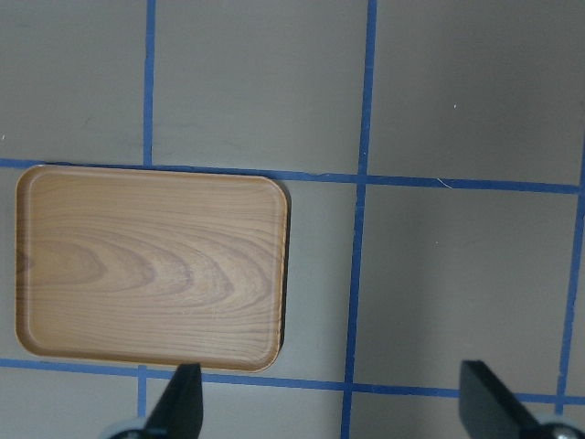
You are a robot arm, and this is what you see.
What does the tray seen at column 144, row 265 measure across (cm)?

roughly 31.3 cm

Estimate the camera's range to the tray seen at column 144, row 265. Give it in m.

About 0.493 m from the camera.

